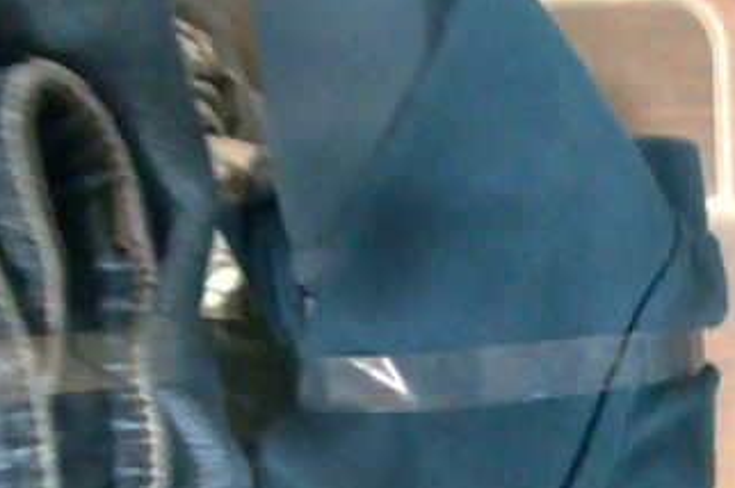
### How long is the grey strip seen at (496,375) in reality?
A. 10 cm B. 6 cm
A.

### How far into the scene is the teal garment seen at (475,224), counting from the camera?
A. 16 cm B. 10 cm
A.

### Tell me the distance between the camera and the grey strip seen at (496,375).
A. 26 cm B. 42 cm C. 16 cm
C.

